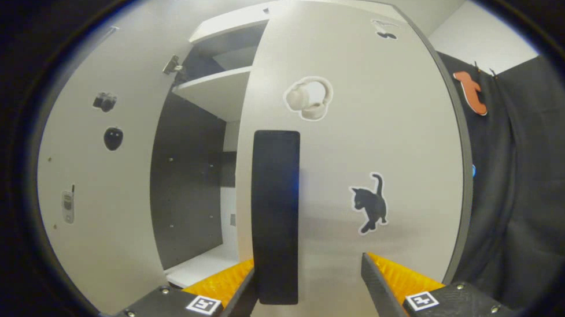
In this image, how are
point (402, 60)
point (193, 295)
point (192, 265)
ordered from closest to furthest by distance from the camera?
point (193, 295) < point (402, 60) < point (192, 265)

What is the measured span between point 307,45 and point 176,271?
50.7 cm

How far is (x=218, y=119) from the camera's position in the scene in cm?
51.7

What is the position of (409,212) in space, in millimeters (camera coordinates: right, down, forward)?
(123, 58, 141)

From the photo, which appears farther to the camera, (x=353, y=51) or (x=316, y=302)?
(x=353, y=51)

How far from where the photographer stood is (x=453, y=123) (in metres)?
0.15

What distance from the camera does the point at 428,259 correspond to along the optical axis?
126 mm

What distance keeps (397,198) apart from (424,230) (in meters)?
0.06

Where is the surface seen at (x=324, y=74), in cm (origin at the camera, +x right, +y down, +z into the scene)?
(4.1, -10.6, 17.9)

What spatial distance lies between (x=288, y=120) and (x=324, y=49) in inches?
4.76

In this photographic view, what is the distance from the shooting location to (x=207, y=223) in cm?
44.1

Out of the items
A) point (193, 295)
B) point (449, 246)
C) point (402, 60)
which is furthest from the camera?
point (402, 60)

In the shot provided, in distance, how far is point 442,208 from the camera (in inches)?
5.34

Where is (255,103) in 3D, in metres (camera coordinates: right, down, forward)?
(-0.029, -0.064, 0.180)

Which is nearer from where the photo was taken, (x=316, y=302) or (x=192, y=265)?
(x=316, y=302)

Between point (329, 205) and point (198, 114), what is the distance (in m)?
0.42

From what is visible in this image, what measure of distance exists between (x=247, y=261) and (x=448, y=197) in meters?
0.22

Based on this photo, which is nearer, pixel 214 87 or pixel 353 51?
pixel 353 51

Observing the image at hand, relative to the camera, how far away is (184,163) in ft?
1.25

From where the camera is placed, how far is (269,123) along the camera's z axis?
17.3 cm

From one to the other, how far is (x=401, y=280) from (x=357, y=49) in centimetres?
27.1

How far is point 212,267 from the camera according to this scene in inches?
12.87

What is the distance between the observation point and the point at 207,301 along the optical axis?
0.197ft
